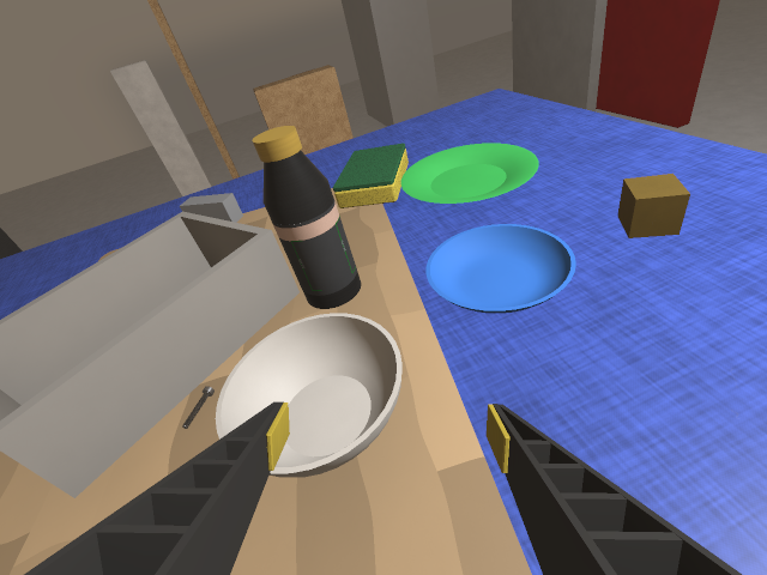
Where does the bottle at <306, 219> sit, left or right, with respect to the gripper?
Confirmed: left.
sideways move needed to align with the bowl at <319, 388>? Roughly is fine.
About 5 centimetres left, I think.
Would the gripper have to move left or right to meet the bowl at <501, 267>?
That's right.
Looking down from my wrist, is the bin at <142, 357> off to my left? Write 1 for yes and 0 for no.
1
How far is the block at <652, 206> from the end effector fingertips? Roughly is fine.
Something like 27 centimetres.
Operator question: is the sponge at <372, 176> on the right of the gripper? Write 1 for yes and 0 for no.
0
